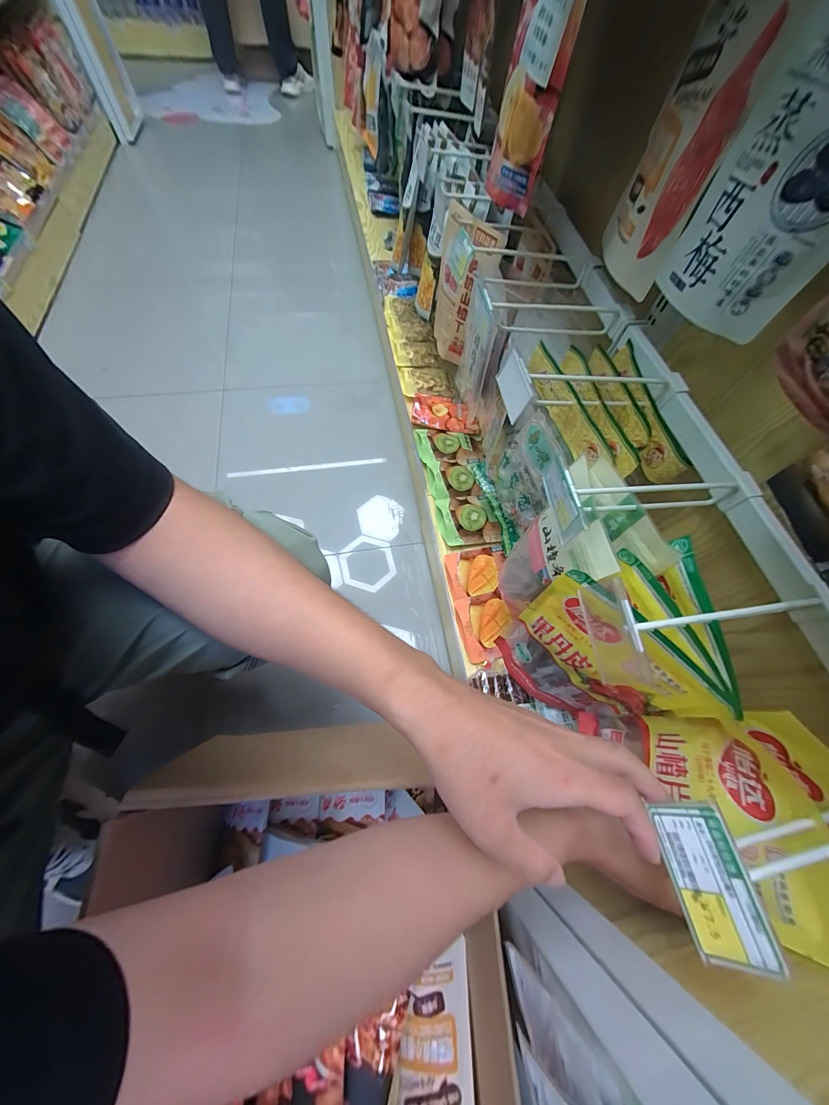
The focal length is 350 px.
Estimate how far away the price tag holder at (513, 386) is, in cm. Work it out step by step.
Endpoints: (510, 346), (513, 425)
Actual span ≈ 9.0 cm
Span in pixels = √((513 - 510)² + (425 - 346)²) = 79 px
Distance from the camera = focal length × actual span / span in pixels = 350 × 9.0 / 79 = 39.9 cm
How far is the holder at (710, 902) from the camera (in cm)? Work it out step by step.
Endpoints: (676, 803), (749, 972)
Actual span ≈ 10.9 cm
Span in pixels = √((749 - 676)² + (972 - 803)²) = 184 px
Distance from the camera = focal length × actual span / span in pixels = 350 × 10.9 / 184 = 20.7 cm
